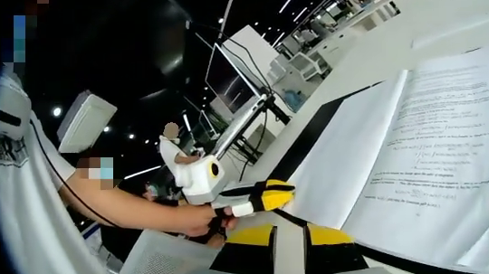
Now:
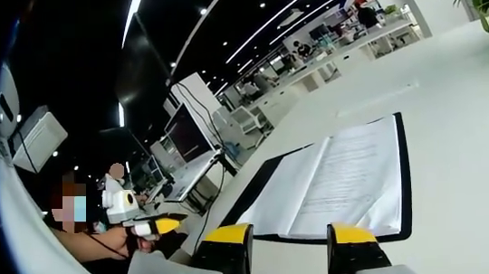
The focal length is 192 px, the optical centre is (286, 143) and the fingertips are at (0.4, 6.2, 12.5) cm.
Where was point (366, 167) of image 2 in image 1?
[480, 120]
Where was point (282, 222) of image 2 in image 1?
[332, 207]
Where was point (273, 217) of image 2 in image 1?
[321, 195]
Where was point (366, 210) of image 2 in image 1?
out of view
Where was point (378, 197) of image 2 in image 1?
out of view
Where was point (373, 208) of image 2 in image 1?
out of view
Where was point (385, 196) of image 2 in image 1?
out of view
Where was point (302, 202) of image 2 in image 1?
[369, 173]
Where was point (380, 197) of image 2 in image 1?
out of view
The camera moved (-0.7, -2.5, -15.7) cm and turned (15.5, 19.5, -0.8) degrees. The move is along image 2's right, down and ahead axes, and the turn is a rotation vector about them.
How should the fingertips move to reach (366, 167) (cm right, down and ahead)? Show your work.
Same point in image 1: (480, 120)
Lens distortion: too large to triangulate
Estimated depth ≈ 31.7 cm
Right of the camera ≈ 14.2 cm
Down from the camera ≈ 4.3 cm
From the fingertips = (right, down, depth) − fingertips = (14.2, 4.3, 31.7) − (0.4, 6.2, 12.5) = (13.8, -1.9, 19.2) cm
Between the fingers? no
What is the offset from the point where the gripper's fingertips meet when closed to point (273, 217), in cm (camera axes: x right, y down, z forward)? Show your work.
Same point in image 1: (321, 195)
Lens distortion: too large to triangulate
Estimated depth ≈ 37.2 cm
Right of the camera ≈ -2.5 cm
Down from the camera ≈ 15.2 cm
From the fingertips = (right, down, depth) − fingertips = (-2.5, 15.2, 37.2) − (0.4, 6.2, 12.5) = (-2.9, 9.0, 24.7) cm
Between the fingers? no
